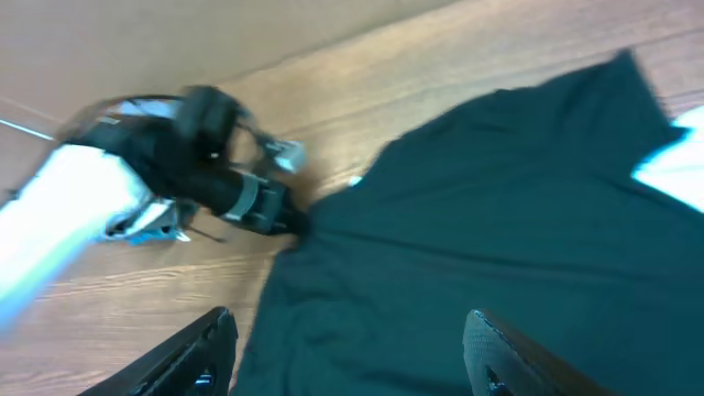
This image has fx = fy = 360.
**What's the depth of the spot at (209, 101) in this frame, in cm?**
39.1 cm

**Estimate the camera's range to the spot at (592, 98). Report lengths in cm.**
44.7 cm

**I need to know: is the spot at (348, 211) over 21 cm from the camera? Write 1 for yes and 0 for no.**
1

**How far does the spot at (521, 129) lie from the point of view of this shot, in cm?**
47.0 cm

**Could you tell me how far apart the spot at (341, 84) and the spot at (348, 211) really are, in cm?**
23.4 cm

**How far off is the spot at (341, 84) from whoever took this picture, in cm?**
61.5 cm

